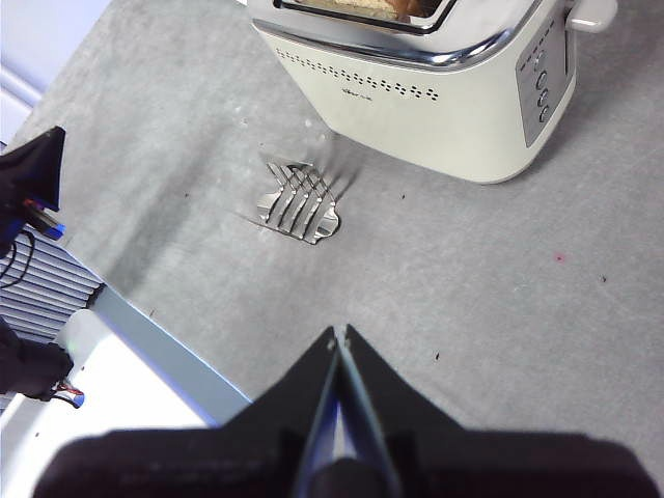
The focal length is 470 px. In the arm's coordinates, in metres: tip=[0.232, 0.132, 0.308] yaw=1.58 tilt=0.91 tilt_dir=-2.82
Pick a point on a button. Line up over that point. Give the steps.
Button: pixel (541, 57)
Where the gripper would land: (474, 449)
Error right in the image ~ 0.090 m
Error up in the image ~ 0.241 m
Image right, in the arm's axes = (cos(yaw), sin(yaw)) = (cos(1.58), sin(1.58)) = (-0.009, 1.000)
Image up, in the arm's axes = (-sin(yaw), cos(yaw)) = (-1.000, -0.009)
Move = error right * image right + error up * image up = 0.090 * (-0.009, 1.000) + 0.241 * (-1.000, -0.009) = (-0.242, 0.088) m
New position = tip + move = (0.232, 0.132) + (-0.242, 0.088) = (-0.010, 0.220) m
Length of the move = sqrt((-0.242)**2 + 0.088**2) = 0.258 m
Lined up to begin with (within 0.02 m)? 0.258 >= 0.02, so no
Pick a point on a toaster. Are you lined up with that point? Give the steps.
Toaster: pixel (458, 88)
Where the gripper would land: (474, 449)
Error right in the image ~ 0.033 m, ignoring height (the point only appears left of the landing spot because of the viewpoint)
Error up in the image ~ 0.213 m
Image right, in the arm's axes = (cos(yaw), sin(yaw)) = (cos(1.58), sin(1.58)) = (-0.009, 1.000)
Image up, in the arm's axes = (-sin(yaw), cos(yaw)) = (-1.000, -0.009)
Move = error right * image right + error up * image up = 0.033 * (-0.009, 1.000) + 0.213 * (-1.000, -0.009) = (-0.213, 0.031) m
New position = tip + move = (0.232, 0.132) + (-0.213, 0.031) = (0.019, 0.163) m
Length of the move = sqrt((-0.213)**2 + 0.031**2) = 0.215 m
Lined up (within 0.02 m)? 0.215 >= 0.02, so no
